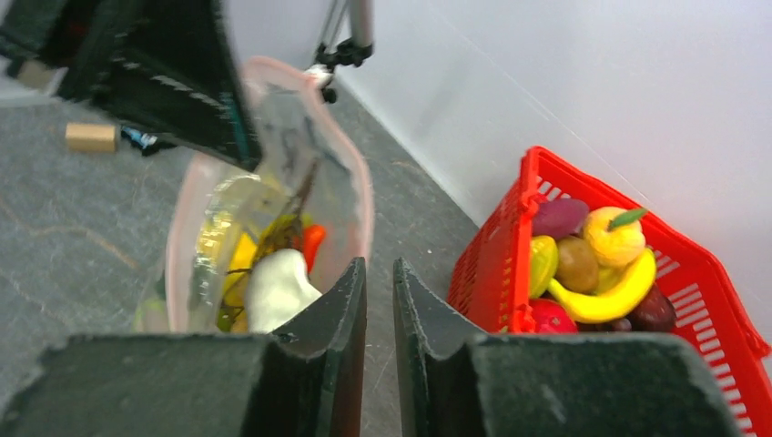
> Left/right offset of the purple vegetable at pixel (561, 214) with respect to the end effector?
0.207 m right.
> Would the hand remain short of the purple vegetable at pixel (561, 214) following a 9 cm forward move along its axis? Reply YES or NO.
YES.
